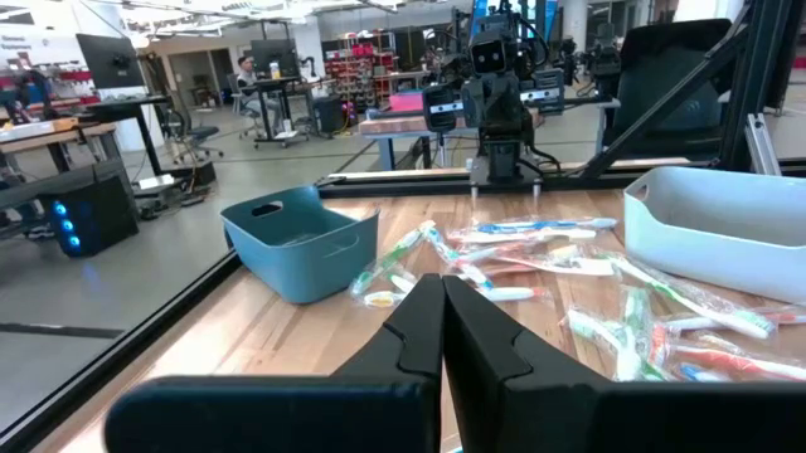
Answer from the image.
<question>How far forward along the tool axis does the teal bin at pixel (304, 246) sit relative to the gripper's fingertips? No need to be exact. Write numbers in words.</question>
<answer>Twelve inches</answer>
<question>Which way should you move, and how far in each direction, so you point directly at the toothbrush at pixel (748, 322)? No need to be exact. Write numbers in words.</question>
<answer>Right: eleven inches; down: five inches</answer>
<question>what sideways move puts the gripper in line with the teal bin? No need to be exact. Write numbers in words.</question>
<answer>Left: five inches</answer>
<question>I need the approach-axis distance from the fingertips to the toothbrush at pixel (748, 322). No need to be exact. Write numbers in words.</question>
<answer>Seven inches</answer>
